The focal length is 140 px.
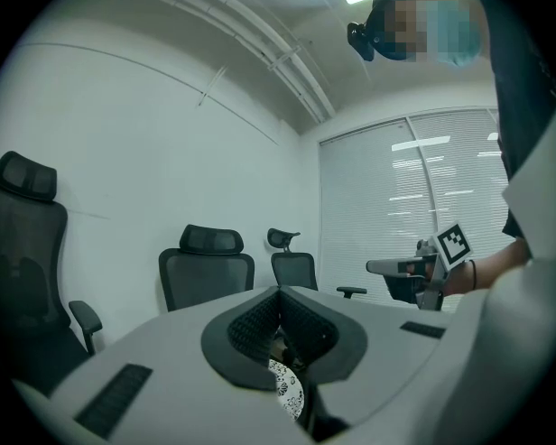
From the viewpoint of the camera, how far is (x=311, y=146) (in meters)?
1.60

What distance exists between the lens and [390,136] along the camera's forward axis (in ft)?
3.35

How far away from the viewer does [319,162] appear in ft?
4.95

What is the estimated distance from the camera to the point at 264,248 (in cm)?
115.2

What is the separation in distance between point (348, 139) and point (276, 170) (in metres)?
0.92

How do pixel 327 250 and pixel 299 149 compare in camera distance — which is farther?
pixel 299 149

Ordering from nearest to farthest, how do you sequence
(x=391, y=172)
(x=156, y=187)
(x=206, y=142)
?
(x=156, y=187)
(x=206, y=142)
(x=391, y=172)

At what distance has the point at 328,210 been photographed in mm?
1377

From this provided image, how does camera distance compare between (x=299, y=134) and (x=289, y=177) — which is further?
(x=299, y=134)

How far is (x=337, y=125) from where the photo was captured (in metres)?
1.41

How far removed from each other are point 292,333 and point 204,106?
131.3cm

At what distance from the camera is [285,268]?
96.4cm

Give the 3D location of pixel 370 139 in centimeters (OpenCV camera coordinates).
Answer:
(99.0, -88.1, 115.8)

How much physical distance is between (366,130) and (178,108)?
176.3cm

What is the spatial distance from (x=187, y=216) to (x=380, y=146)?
1.78 meters

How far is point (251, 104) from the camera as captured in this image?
43.94 inches

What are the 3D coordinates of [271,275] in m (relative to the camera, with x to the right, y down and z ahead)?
(-0.060, 0.484, 1.190)

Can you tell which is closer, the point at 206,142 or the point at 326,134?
the point at 206,142

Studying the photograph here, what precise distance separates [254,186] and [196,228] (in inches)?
24.01

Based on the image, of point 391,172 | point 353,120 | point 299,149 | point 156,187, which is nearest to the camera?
point 156,187

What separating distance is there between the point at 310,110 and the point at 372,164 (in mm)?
1008

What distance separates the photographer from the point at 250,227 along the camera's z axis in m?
1.06

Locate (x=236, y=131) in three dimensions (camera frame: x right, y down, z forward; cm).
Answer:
(-34.3, -76.8, 99.0)
